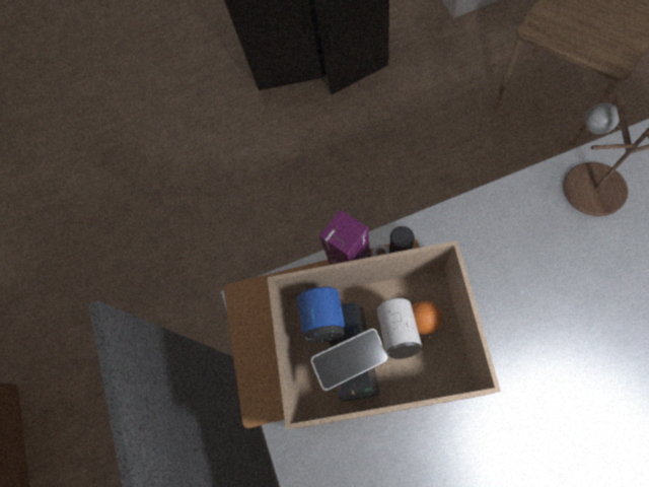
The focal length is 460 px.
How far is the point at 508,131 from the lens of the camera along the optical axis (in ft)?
7.04

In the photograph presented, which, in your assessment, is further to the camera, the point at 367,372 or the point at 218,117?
the point at 218,117

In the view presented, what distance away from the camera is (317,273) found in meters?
0.97

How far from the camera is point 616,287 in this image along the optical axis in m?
1.04

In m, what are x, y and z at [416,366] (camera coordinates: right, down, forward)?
(0.204, 0.274, 1.030)

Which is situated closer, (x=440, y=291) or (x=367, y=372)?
(x=367, y=372)

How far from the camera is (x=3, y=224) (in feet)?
7.53

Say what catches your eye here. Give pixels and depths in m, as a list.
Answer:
- jar [320, 315]: 0.933 m
- phone [349, 359]: 0.933 m
- can [401, 239]: 1.000 m
- box [345, 239]: 0.943 m

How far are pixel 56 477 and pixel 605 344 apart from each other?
6.584ft

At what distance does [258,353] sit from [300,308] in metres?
0.20

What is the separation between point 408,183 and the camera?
6.931 feet

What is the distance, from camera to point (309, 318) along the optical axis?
939mm

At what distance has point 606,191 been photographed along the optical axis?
1110 millimetres

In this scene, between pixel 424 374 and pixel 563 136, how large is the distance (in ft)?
5.21

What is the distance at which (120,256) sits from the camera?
215.5cm

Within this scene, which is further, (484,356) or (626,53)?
(626,53)

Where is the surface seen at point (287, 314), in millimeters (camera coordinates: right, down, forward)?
(-86, 165, 1080)

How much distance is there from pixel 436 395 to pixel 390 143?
1.44m
